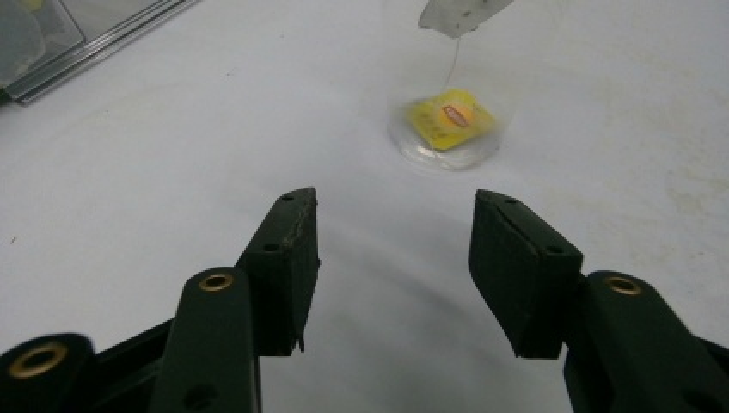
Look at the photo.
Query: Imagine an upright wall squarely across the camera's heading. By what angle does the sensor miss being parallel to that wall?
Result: About 54°.
